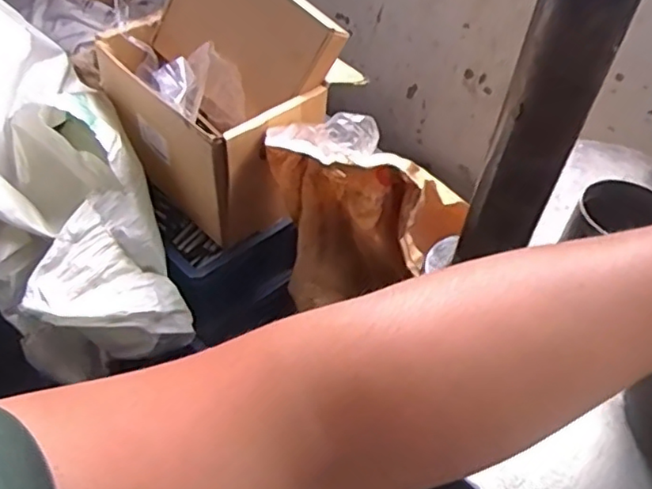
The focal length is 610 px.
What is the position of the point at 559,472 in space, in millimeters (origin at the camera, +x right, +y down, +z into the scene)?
(194, 191, 522)

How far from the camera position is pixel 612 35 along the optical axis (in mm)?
421

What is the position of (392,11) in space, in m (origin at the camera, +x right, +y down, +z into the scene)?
(0.137, -0.488, 1.272)

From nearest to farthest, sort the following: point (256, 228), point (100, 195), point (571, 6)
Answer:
point (571, 6) < point (100, 195) < point (256, 228)

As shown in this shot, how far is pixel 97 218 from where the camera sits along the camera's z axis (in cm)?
79.4

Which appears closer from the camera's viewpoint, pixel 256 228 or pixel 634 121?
pixel 256 228

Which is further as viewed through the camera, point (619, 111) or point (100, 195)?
point (619, 111)

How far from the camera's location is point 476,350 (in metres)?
0.247

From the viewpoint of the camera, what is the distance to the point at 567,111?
18.66 inches

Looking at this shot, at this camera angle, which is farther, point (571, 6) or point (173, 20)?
point (173, 20)

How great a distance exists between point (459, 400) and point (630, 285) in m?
0.101

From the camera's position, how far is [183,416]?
0.721 feet

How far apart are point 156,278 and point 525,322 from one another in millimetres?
656

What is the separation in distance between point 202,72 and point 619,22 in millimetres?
535

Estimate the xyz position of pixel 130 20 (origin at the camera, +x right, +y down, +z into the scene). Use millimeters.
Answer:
(-289, -331, 876)

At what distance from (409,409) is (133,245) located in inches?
25.28

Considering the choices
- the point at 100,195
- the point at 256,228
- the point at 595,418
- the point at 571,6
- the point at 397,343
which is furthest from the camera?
the point at 256,228

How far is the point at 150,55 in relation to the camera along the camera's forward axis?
0.869 metres

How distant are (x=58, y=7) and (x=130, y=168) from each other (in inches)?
28.60

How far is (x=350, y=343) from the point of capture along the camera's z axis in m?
0.239

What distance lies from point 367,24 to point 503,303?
3.894 feet

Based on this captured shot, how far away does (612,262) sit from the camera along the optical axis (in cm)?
28.7

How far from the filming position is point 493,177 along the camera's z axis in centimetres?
53.7
